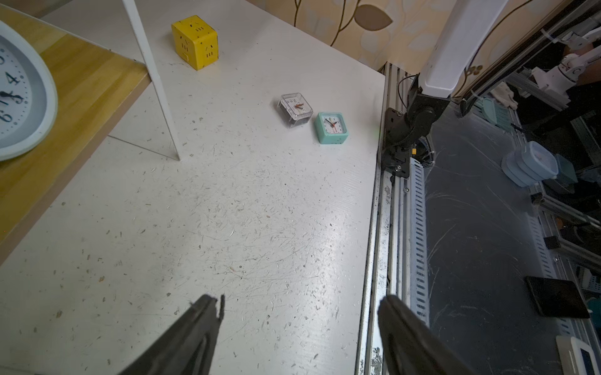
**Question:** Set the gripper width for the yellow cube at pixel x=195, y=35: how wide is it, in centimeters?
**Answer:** Probably around 9 centimeters.

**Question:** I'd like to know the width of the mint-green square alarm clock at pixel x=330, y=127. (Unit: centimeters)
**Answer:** I'd estimate 7 centimeters.

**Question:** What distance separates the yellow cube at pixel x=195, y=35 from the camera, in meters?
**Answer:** Depth: 0.39 meters.

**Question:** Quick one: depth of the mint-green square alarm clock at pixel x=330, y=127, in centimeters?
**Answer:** I'd estimate 45 centimeters.

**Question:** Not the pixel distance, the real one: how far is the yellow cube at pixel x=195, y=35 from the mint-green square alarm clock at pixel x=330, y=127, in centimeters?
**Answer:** The distance is about 30 centimeters.

